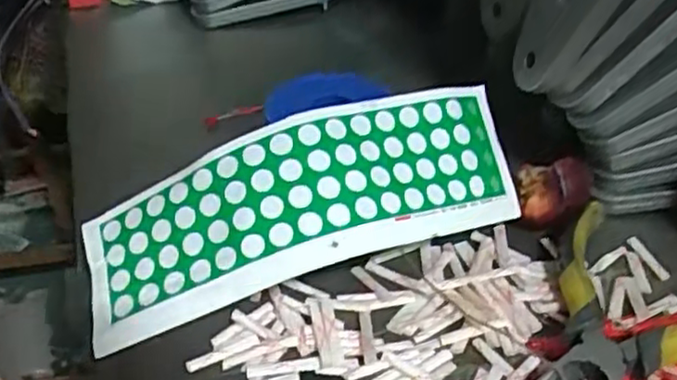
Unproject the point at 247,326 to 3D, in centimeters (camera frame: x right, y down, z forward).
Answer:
(-4.0, 6.0, 31.1)

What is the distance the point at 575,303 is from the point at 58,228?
4.615ft

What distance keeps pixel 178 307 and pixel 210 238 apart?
3.2cm

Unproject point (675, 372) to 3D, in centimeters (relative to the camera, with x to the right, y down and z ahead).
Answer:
(13.4, 7.2, 28.2)

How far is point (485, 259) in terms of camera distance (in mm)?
345

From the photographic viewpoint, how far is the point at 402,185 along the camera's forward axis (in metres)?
0.33

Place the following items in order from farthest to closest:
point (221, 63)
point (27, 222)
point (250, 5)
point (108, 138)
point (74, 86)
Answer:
point (27, 222) → point (108, 138) → point (74, 86) → point (221, 63) → point (250, 5)

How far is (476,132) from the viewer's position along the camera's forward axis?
0.36 m

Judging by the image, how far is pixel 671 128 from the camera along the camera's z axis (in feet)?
1.15

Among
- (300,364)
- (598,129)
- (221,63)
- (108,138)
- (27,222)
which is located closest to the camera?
(300,364)

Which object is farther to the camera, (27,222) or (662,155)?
(27,222)

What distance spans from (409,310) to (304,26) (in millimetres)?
342

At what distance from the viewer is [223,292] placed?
0.30 meters

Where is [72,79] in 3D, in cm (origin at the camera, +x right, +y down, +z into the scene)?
(-27.5, -11.5, 73.5)

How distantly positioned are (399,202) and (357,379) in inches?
3.12

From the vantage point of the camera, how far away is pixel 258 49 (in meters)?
0.62

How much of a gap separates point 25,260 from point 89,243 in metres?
1.18

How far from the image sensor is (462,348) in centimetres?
30.4

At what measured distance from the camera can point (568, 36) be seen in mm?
317

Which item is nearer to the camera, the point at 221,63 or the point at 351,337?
the point at 351,337

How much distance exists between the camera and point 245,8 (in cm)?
57.8

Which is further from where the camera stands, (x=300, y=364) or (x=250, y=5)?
(x=250, y=5)

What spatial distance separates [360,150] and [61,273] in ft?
4.06
